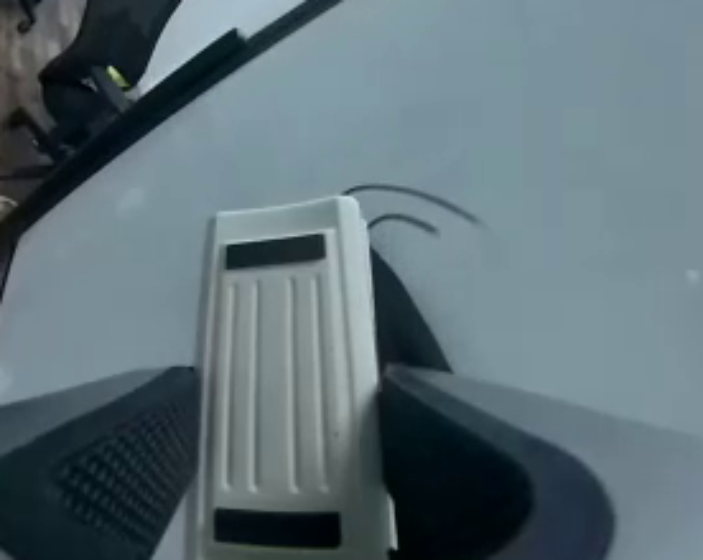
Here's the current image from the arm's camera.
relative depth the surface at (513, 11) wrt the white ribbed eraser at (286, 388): 70 mm.
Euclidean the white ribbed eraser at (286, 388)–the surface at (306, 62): 212 mm.
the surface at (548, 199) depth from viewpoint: 138 mm.
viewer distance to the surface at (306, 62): 227 mm.
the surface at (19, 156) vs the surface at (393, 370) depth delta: 979 mm.
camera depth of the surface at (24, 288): 277 mm.
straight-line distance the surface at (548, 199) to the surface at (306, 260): 94 mm.
